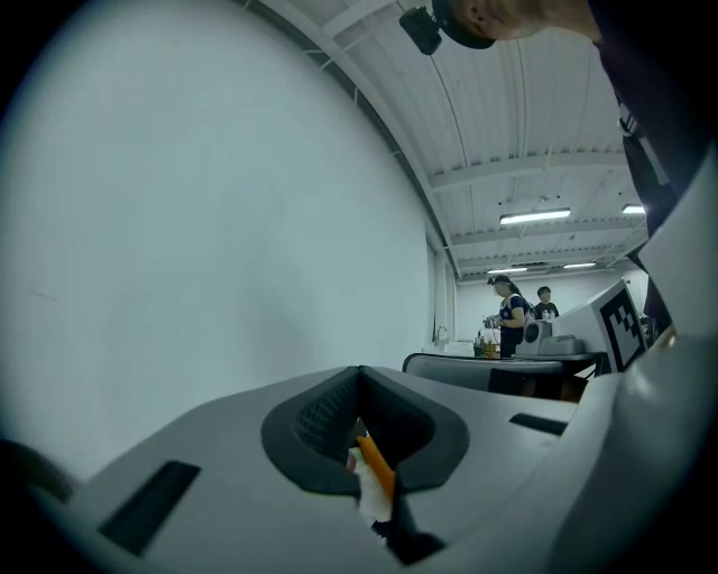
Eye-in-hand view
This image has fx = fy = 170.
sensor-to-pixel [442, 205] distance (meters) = 2.62
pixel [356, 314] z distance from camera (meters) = 0.87
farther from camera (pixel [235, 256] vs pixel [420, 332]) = pixel [420, 332]
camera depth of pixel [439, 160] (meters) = 1.74
